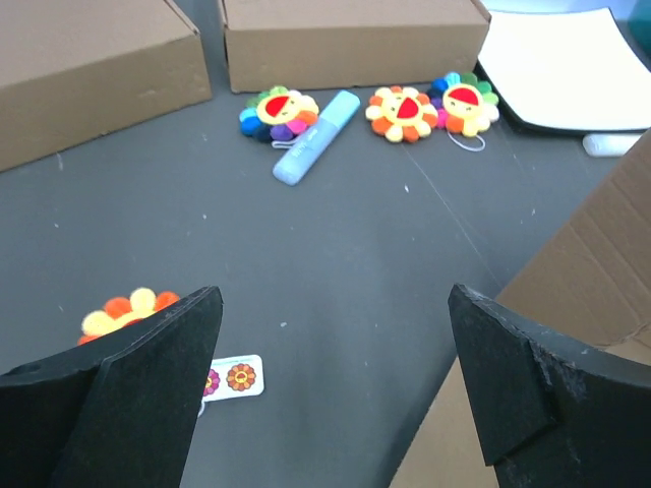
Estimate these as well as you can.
Figure out whether the spot at pixel x=22, y=406 or the spot at pixel x=462, y=271 is nearer the camera.
the spot at pixel x=22, y=406

The spot at pixel x=393, y=377: less than 400 millimeters from camera? Reply YES or NO.
YES

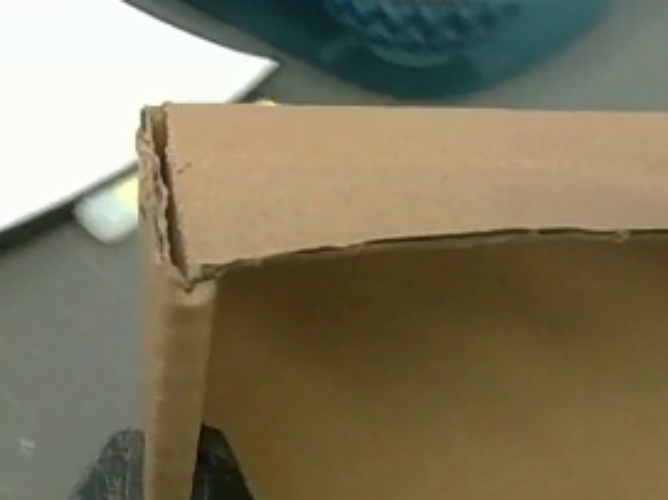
Figure out whether the spot at pixel x=119, y=149 or the spot at pixel x=425, y=289 is nearer the camera.
the spot at pixel x=425, y=289

The spot at pixel x=361, y=11: less than 700 millimeters from camera? Reply YES or NO.
YES

